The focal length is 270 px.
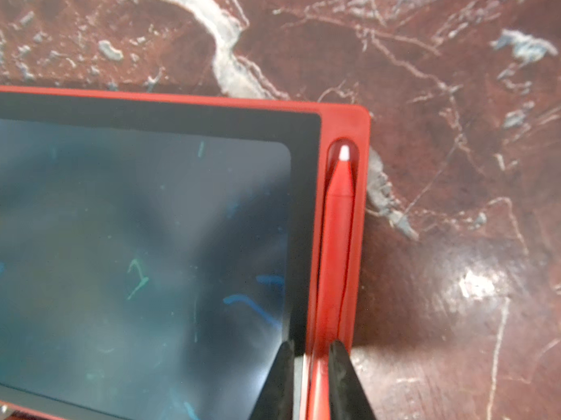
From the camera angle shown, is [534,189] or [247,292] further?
[247,292]

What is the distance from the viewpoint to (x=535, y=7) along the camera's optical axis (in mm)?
65

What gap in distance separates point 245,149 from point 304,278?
0.152 feet

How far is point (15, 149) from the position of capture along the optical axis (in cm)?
12.0

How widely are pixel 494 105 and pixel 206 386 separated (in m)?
0.141

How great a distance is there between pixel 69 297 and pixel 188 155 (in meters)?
0.083

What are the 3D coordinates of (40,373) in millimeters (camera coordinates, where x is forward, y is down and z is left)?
(144, 72, 112)

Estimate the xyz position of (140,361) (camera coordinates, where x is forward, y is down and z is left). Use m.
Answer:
(0.125, 0.060, 0.058)

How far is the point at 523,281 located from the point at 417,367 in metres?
0.045

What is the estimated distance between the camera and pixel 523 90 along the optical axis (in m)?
0.069

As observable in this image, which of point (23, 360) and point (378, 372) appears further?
point (23, 360)

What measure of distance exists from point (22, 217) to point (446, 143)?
0.166 m

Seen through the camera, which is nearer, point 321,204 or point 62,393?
point 321,204

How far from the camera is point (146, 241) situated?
0.364ft

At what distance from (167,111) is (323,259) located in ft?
0.237

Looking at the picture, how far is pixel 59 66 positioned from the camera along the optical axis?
0.363ft

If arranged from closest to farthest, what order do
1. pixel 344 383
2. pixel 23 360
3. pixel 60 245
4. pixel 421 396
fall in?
pixel 344 383 → pixel 421 396 → pixel 60 245 → pixel 23 360

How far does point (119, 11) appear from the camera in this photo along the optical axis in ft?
0.326

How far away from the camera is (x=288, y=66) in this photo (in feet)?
0.284

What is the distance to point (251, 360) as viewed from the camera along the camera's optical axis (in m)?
0.109

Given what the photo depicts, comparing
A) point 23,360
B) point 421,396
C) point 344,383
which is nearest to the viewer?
point 344,383

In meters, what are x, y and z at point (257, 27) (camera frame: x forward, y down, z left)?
(0.087, -0.055, 0.007)

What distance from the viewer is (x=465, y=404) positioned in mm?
92
